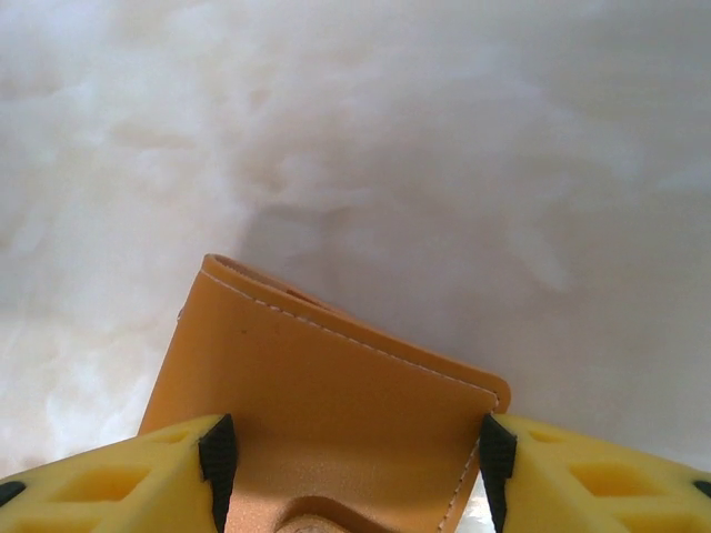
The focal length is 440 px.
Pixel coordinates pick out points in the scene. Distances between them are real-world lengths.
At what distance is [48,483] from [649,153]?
0.408ft

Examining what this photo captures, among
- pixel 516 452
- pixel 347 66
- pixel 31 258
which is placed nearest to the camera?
pixel 516 452

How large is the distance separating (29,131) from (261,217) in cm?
7.2

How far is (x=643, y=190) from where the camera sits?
92 millimetres

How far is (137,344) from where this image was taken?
121 mm

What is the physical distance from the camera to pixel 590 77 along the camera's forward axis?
3.62 inches

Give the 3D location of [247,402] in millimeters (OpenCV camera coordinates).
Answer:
(-23, 28, 93)

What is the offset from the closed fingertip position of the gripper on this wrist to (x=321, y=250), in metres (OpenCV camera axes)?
(-0.009, -0.040, 0.014)

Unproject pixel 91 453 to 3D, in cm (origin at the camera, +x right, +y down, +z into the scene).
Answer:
(-4.4, 3.1, 7.3)

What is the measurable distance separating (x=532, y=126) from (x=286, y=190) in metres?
0.06

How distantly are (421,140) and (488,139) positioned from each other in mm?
15

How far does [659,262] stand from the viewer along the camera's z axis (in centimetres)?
9.3

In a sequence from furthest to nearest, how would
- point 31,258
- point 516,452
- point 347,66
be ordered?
point 31,258, point 347,66, point 516,452

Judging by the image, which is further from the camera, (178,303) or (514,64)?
(178,303)

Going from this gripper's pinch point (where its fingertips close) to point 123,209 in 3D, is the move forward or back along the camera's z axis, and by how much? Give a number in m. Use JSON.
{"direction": "forward", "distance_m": 0.024}

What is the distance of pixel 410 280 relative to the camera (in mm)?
104

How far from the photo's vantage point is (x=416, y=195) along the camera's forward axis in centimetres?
10.2

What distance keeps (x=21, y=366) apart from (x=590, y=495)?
0.15 metres

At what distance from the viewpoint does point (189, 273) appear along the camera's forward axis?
0.378ft

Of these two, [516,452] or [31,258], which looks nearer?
[516,452]

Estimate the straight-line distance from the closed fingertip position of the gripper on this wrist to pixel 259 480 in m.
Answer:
0.02

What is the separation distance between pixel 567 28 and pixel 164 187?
0.10 metres

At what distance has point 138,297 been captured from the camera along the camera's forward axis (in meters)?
0.12

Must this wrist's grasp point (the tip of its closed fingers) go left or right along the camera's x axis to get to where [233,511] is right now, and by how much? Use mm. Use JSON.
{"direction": "left", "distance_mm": 28}

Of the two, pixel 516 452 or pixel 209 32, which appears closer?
pixel 516 452

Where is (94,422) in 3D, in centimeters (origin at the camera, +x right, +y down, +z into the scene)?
(-7.6, 4.4, 12.7)

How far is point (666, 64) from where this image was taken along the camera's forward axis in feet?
0.29
